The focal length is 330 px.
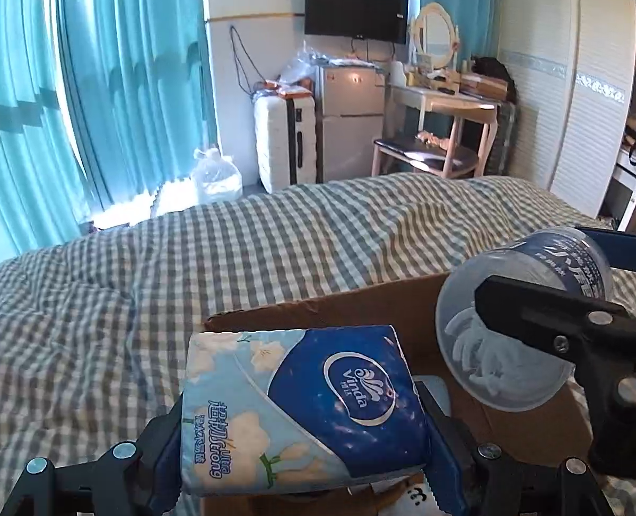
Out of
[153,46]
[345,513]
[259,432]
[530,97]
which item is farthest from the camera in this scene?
[530,97]

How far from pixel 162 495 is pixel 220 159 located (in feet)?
5.222

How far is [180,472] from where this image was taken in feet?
0.230

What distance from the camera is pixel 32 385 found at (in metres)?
0.203

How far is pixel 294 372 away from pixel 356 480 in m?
0.037

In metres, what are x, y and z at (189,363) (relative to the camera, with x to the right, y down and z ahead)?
(-0.039, 0.031, 0.090)

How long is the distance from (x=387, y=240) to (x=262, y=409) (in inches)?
13.25

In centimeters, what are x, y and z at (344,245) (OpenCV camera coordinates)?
(3.4, -1.7, 41.8)

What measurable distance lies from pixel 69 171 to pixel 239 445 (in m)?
2.079

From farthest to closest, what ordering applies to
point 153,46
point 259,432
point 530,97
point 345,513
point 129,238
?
point 530,97 > point 153,46 > point 129,238 > point 345,513 > point 259,432

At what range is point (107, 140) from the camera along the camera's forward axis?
1.678m

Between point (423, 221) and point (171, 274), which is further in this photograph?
point (423, 221)

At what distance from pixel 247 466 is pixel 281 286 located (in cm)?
29.1

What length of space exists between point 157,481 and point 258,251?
34.9 centimetres

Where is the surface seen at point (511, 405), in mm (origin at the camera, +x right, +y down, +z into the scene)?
(81, 57, 107)

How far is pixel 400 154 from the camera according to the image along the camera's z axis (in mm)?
1497

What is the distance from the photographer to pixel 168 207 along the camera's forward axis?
61.99 inches

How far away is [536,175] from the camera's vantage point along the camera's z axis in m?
2.170

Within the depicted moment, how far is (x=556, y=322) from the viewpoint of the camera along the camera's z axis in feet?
0.229

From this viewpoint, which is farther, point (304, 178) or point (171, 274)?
point (304, 178)

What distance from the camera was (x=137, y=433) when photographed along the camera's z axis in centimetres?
21.4

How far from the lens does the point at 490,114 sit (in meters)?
1.260

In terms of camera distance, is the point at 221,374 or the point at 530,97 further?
the point at 530,97
